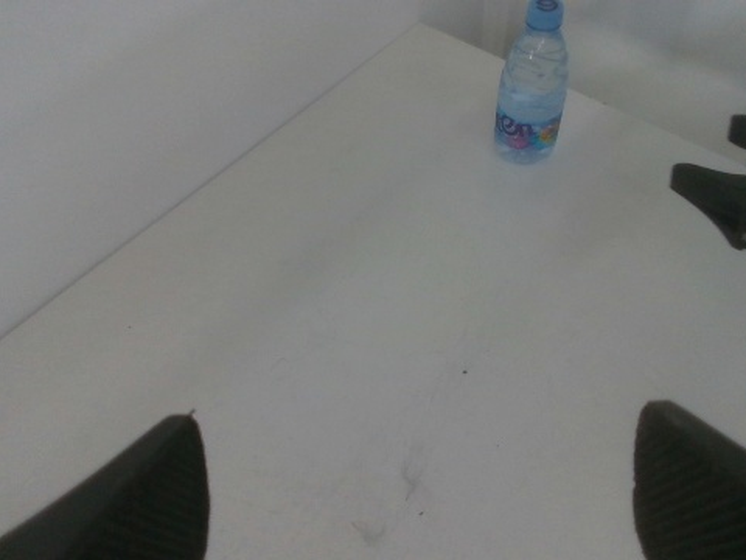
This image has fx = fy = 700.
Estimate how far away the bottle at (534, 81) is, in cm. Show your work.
Physical size ≈ 6.1 cm
Endpoints: (501, 77), (566, 85)
Apparent size = √((566 - 501)² + (85 - 77)²) = 65 px
Distance from the camera = focal length × physical size / apparent size = 700 × 6.1 / 65 = 65.7 cm
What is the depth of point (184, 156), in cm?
71.5
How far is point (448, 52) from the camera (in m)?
0.86
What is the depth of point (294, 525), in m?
0.53
